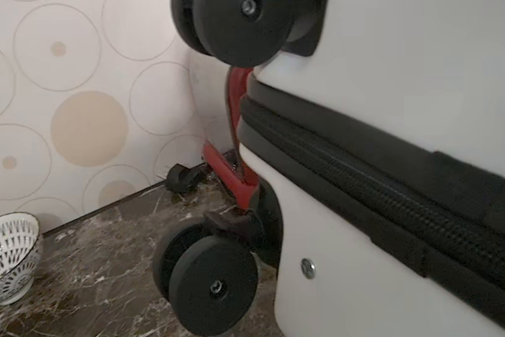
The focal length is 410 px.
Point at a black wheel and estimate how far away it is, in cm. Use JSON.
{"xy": [214, 274], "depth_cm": 24.2}
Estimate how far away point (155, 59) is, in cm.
57.1
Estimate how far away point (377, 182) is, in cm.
15.0
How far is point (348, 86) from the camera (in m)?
0.167
